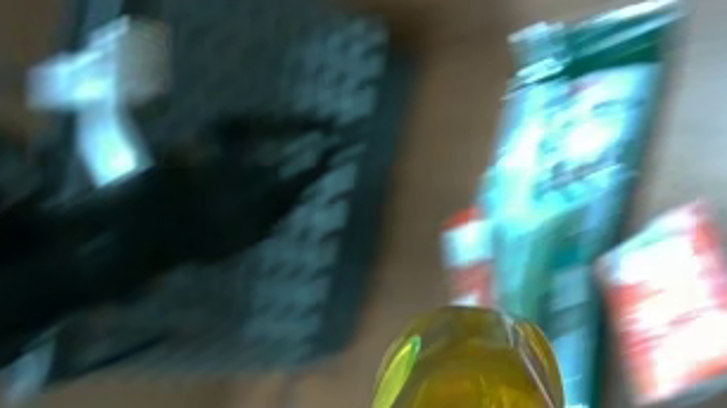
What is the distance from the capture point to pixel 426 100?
0.725 m

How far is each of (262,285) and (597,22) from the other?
357mm

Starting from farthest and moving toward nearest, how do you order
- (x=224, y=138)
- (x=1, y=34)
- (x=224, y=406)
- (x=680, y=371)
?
(x=224, y=406) → (x=1, y=34) → (x=224, y=138) → (x=680, y=371)

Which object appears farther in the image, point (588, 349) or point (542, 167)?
point (542, 167)

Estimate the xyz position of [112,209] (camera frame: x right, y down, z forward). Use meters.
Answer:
(-0.121, 0.004, 0.396)

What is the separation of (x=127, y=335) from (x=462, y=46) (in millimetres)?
371

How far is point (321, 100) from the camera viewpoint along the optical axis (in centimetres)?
70.4

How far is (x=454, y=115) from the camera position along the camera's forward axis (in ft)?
2.215

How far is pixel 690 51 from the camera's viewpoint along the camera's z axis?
46.2 centimetres

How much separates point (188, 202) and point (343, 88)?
342 millimetres

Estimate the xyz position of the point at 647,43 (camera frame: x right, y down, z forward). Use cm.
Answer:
(18.3, -10.3, 48.8)

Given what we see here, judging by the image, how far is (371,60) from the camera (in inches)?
28.77

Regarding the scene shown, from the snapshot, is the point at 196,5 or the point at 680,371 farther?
the point at 196,5

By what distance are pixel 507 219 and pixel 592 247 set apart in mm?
58

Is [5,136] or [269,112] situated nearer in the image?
[5,136]

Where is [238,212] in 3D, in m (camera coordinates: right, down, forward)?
(-0.059, 0.005, 0.386)

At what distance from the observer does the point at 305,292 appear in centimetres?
71.7

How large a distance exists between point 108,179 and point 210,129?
0.060 metres

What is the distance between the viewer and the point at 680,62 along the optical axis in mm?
465

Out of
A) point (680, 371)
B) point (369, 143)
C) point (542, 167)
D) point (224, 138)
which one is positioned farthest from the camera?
point (369, 143)

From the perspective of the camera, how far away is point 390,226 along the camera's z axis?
73.4cm

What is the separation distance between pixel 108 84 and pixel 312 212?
1.035 ft

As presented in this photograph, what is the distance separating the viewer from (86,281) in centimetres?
39.3
